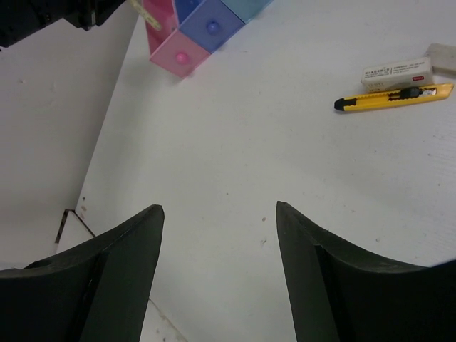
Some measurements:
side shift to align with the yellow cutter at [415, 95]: 180 millimeters right.
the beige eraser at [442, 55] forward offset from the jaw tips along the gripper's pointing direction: 157 millimeters.
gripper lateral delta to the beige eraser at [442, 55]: 196 millimeters right.
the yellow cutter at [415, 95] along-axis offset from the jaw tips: 140 millimeters.
